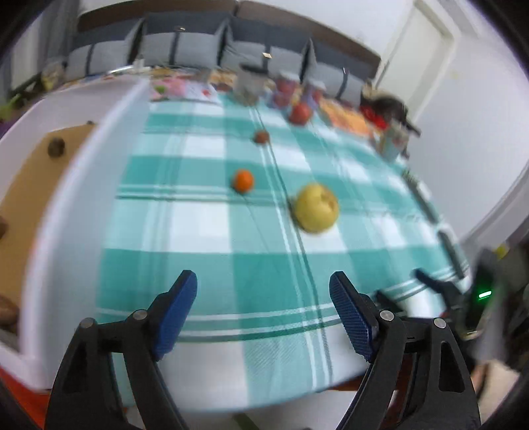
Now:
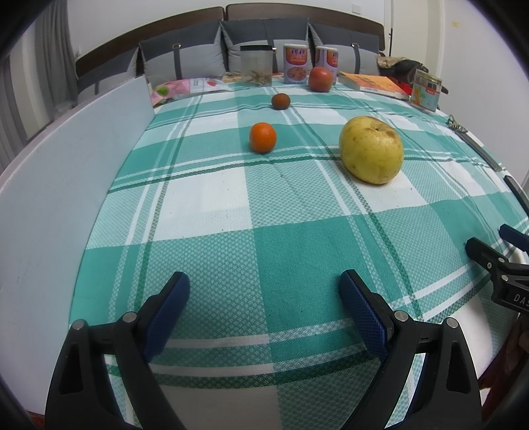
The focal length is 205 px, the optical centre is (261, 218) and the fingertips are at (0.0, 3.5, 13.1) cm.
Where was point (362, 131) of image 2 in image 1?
[312, 198]
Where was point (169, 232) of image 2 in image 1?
[174, 246]
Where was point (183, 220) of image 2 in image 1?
[184, 239]
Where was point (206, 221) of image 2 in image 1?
[200, 242]
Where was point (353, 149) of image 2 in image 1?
[303, 208]
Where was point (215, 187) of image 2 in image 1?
[206, 217]
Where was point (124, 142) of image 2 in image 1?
[128, 148]
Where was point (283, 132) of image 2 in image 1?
[258, 173]
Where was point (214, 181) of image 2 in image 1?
[206, 211]
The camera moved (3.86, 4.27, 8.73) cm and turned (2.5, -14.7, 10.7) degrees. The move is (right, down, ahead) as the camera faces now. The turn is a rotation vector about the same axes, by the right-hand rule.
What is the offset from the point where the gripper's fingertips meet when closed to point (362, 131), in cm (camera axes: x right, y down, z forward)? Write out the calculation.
In image 1: (312, 198)
Lens distortion: too large to triangulate
Depth by eye ≈ 14.8 cm
Right of the camera ≈ 8.6 cm
Down from the camera ≈ -7.5 cm
Offset = (right, down, depth) - fingertips = (8.6, -7.5, 14.8) - (0.0, 3.5, 13.1) = (8.6, -11.0, 1.7) cm
Between the fingers? no
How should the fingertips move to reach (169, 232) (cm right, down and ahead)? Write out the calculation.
In image 1: (174, 246)
Lens distortion: small
Without the rotation = (174, 246) rotated by (-2.5, 14.7, -10.7) degrees = (237, 263)
Parallax in x = 237 - 169 = 68 px
Pixels from centre = 237 - 261 = -24 px
Depth = (focal length * move right - pixels from centre * move ahead) / parallax = (205 * 3.86 - (-24) * 8.73) / 68 = (791.3 - (-209.52)) / 68 = 1000.82 / 68 = 14.7 cm
Right of the camera ≈ -7.2 cm
Down from the camera ≈ 1.0 cm
Offset = (right, down, depth) - fingertips = (-7.2, 1.0, 14.7) - (0.0, 3.5, 13.1) = (-7.2, -2.5, 1.6) cm
Between the fingers? no
